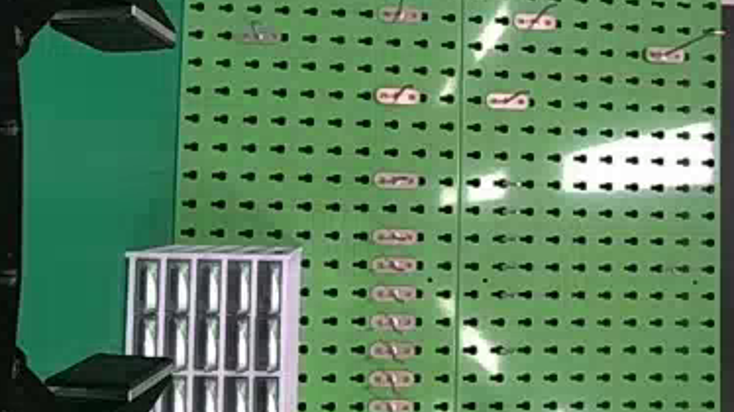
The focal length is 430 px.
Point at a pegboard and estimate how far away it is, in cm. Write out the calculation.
Position in the image: (560, 205)
Opposite edges: (179, 198), (717, 198)
Span in the image = 717 - 179 = 538 px
Physical span ≈ 97.9 cm
Depth = focal length * physical span / span in the image = 430 * 97.9 / 538 = 78.2 cm
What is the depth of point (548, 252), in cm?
76.4
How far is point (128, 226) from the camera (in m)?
0.580
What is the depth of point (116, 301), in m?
0.557
